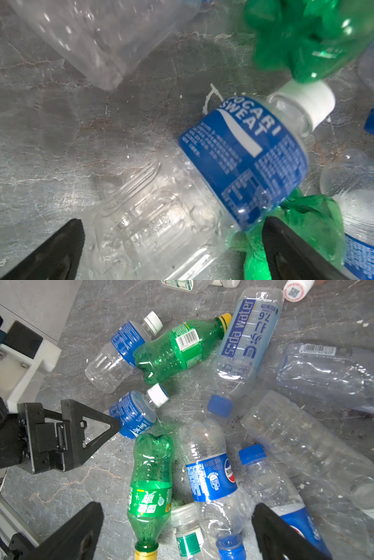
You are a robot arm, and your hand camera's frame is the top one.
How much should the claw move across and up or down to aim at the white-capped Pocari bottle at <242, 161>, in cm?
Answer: Move the gripper 3.3 cm right and 3.1 cm up.
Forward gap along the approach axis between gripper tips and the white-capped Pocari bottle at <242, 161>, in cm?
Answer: 1.2 cm along the approach axis.
